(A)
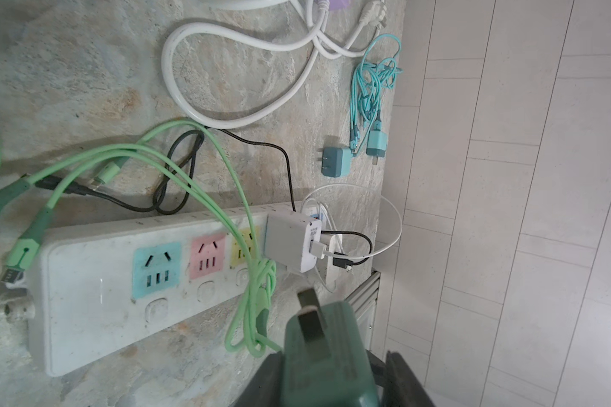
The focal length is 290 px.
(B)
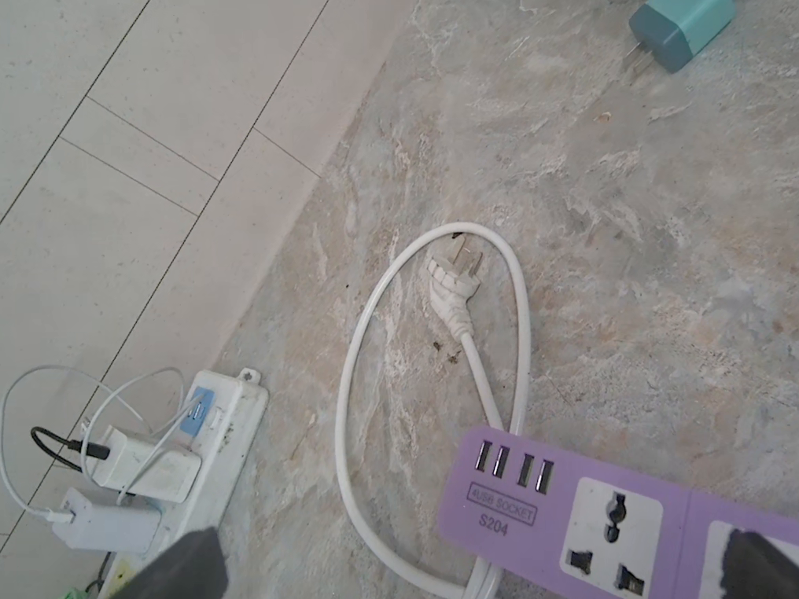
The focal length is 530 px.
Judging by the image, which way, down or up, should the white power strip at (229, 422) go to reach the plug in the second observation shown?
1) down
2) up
2)
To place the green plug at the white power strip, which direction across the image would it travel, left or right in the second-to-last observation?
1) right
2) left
1)
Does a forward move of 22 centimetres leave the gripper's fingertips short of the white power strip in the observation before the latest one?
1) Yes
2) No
2)
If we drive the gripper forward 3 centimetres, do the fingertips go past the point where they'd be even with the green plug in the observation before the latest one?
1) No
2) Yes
1)
